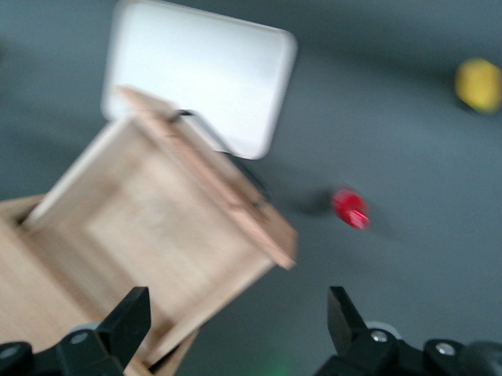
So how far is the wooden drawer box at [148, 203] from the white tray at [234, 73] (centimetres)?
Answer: About 35.1 centimeters
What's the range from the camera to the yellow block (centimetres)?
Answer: About 49.7 centimeters
